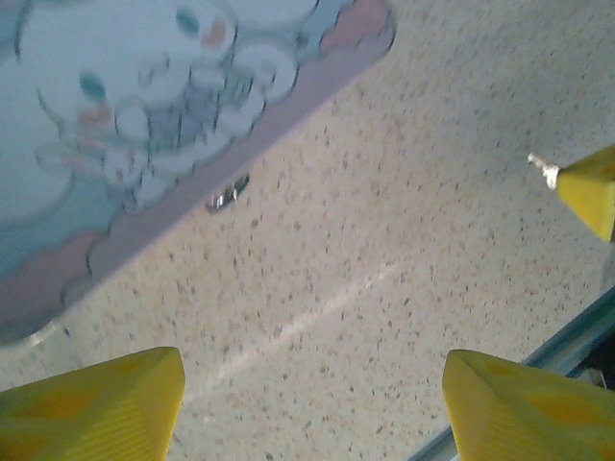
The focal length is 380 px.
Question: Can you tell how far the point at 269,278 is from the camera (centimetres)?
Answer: 21

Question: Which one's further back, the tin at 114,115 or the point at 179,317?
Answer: point at 179,317

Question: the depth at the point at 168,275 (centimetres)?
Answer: 19

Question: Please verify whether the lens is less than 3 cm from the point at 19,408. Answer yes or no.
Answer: No

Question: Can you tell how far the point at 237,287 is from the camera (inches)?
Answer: 8

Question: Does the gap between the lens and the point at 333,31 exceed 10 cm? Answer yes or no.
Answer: Yes

